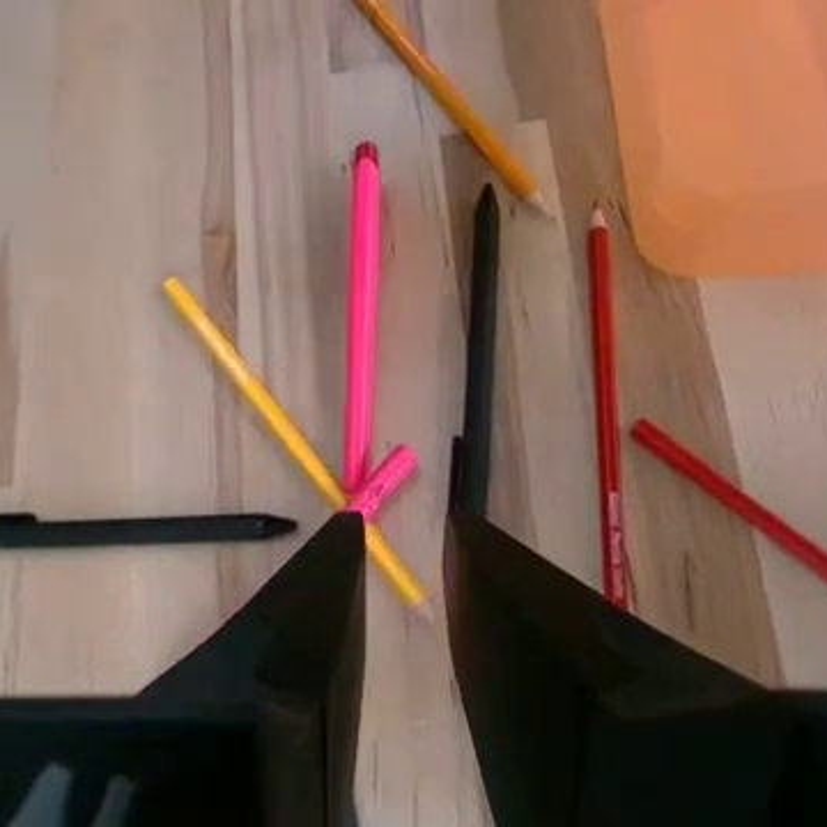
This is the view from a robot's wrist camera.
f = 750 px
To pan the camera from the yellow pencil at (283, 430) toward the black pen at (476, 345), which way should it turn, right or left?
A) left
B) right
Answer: B
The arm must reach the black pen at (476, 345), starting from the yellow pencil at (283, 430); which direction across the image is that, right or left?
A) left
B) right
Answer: B
